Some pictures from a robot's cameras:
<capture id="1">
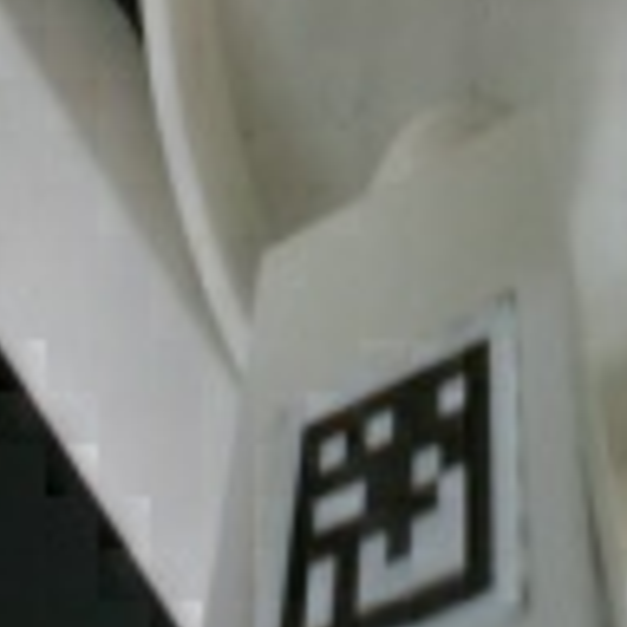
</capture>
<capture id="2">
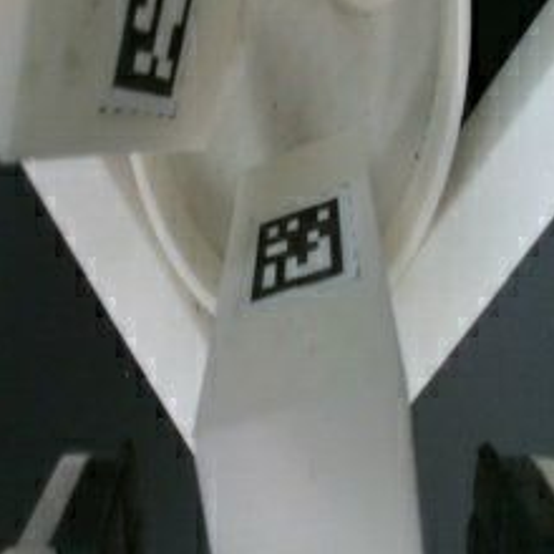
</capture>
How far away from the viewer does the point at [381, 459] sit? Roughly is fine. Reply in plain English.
6 centimeters or so.

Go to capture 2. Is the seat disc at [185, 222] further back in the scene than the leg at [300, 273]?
Yes

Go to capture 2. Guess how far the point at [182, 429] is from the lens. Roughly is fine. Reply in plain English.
Close to 14 centimeters.

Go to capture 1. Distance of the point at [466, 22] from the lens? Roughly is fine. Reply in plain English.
14 centimeters, roughly.

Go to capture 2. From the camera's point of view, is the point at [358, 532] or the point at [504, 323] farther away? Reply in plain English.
The point at [504, 323] is more distant.

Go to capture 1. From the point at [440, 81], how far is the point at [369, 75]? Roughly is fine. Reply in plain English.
They're about 1 centimeter apart.

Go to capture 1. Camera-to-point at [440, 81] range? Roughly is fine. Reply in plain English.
Looks like 15 centimeters.

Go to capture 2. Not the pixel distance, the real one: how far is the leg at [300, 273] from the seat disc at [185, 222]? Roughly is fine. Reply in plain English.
Roughly 6 centimeters in a straight line.

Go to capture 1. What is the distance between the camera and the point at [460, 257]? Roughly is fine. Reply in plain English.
That's 11 centimeters.

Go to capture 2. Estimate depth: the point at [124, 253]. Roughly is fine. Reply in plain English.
13 centimeters from the camera.

